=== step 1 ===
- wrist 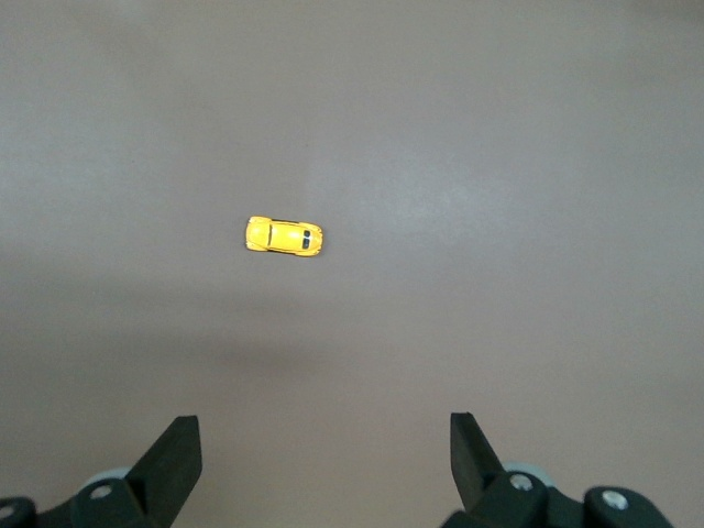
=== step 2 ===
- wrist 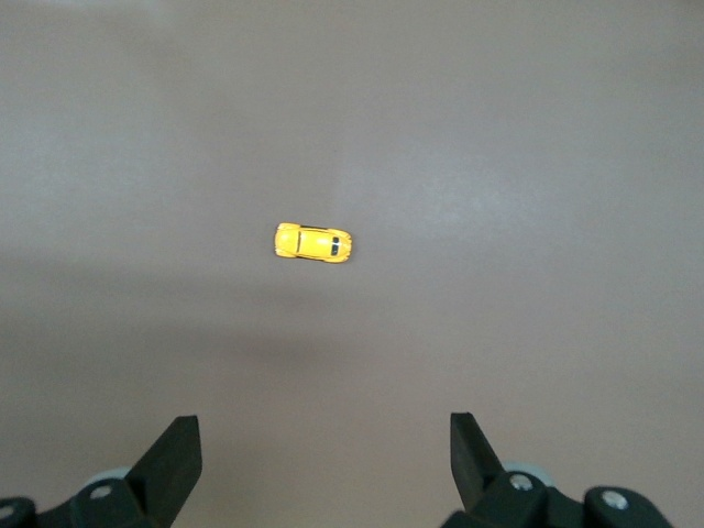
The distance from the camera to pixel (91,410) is 64 centimetres.
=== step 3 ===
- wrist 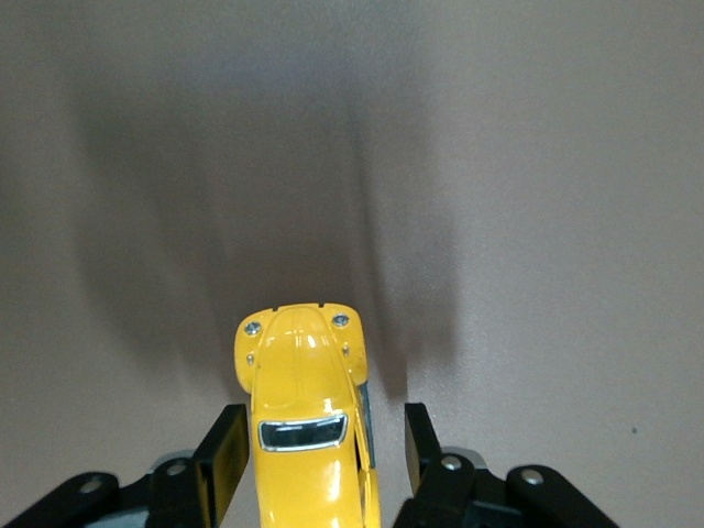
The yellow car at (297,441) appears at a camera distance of 13 centimetres.
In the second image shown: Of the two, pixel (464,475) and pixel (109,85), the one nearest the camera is pixel (464,475).
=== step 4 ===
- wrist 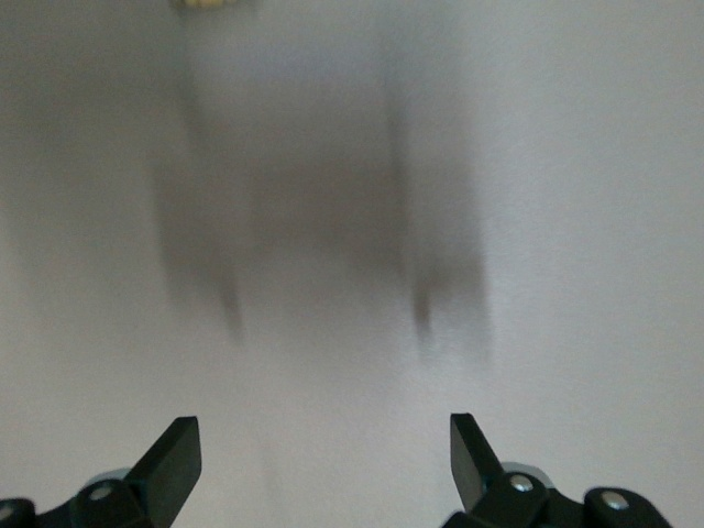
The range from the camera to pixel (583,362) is 20 centimetres.
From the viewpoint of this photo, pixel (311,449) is 22 centimetres away.
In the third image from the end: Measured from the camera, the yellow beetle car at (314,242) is 57 centimetres away.
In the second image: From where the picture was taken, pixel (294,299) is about 62 centimetres away.
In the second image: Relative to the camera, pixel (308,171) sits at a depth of 60 centimetres.
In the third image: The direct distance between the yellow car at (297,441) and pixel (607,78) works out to 16 centimetres.
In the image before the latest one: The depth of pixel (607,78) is 15 centimetres.
